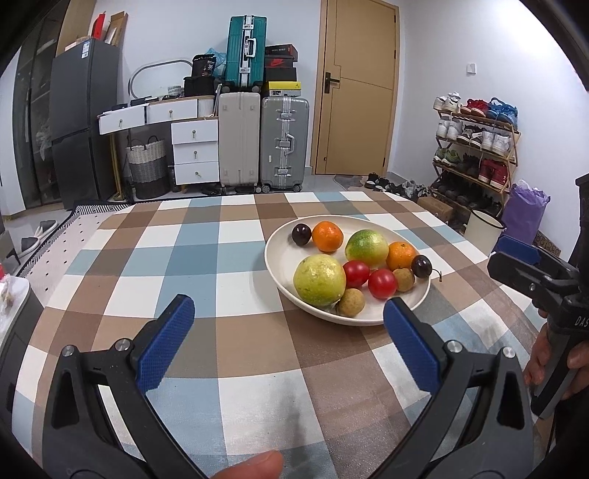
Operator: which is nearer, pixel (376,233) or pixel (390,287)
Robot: pixel (390,287)
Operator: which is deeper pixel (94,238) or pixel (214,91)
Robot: pixel (214,91)
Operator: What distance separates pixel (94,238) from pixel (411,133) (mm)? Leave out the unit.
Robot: 2593
